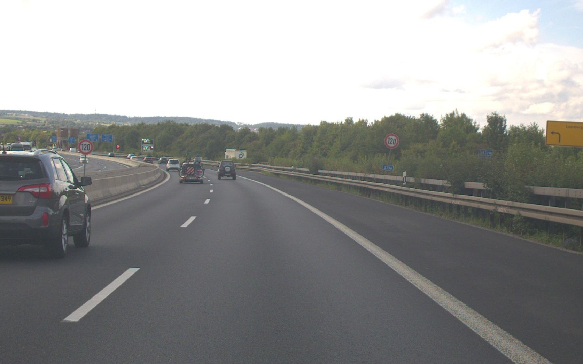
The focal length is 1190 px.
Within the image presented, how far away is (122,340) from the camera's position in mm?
10254

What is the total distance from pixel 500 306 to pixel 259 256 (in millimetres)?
7214

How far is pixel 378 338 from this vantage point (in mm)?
10716

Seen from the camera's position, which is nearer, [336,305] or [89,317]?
[89,317]

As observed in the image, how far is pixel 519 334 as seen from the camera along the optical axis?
11202 mm

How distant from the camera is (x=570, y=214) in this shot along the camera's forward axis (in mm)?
24793

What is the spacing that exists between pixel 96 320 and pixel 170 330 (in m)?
0.92

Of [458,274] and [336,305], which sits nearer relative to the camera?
[336,305]

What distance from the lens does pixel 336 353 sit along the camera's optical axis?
9833mm

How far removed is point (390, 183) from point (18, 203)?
1644 inches

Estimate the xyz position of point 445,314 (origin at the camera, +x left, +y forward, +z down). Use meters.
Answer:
(-1.61, 12.46, 1.37)

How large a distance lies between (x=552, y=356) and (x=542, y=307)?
10.7 feet

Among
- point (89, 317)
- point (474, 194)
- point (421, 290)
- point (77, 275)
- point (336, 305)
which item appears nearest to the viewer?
point (89, 317)

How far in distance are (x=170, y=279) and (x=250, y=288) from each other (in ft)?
5.44

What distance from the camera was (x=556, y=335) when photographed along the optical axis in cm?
1100

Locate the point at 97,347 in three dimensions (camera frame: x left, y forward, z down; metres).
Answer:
(1.63, 10.00, 1.38)

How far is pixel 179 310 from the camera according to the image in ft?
41.1

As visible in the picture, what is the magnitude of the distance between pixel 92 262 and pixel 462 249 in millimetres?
7332

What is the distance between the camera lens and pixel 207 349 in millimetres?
9968

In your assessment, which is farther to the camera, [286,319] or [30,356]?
[286,319]

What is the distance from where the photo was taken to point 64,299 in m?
13.4

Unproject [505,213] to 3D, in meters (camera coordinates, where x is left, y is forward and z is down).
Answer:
(-5.57, 31.19, 0.83)

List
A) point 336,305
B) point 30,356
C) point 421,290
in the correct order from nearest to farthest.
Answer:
point 30,356 → point 336,305 → point 421,290
